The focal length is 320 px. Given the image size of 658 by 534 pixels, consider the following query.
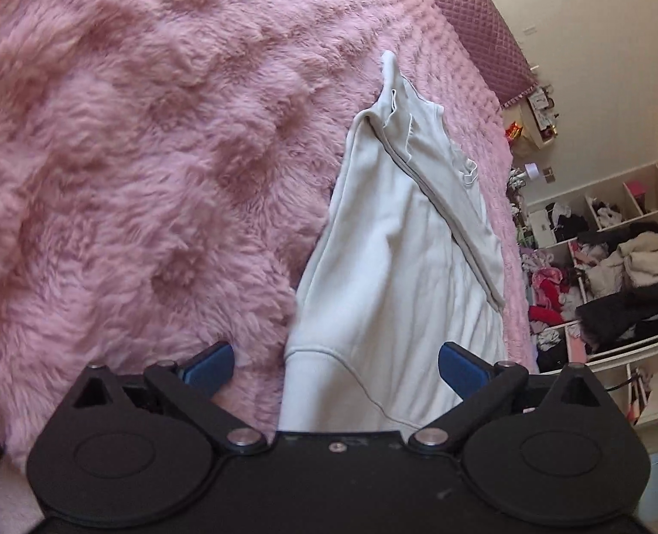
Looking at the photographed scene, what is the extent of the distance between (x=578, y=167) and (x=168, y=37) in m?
3.03

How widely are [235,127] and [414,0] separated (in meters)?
1.49

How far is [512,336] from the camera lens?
0.52 metres

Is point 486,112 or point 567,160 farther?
point 567,160

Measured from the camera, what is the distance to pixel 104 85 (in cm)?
8.6

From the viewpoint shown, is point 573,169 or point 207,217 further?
point 573,169

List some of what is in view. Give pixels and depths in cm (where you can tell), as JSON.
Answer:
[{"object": "collar", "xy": [469, 170]}, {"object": "fluffy pink blanket", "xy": [137, 181]}, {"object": "quilted purple headboard", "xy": [484, 40], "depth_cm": 138.6}, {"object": "pale grey shirt", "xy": [399, 262]}, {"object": "bed stand open shelves", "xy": [600, 271], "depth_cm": 175.4}]

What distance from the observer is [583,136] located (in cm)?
183.0

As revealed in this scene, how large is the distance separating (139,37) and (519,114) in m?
2.30

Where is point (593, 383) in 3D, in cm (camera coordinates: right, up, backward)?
(7.8, -3.4, -6.6)

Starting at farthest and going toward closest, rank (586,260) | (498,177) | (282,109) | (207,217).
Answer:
(586,260) → (498,177) → (282,109) → (207,217)

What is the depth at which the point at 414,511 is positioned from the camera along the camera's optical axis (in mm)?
41

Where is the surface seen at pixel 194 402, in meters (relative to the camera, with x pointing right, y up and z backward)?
(-0.035, -0.034, -0.072)

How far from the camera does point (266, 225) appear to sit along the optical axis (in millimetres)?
171

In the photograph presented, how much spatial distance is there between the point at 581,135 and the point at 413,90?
2403mm

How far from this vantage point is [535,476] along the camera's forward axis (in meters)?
0.04

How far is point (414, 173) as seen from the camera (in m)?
0.37

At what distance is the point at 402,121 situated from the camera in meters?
0.40
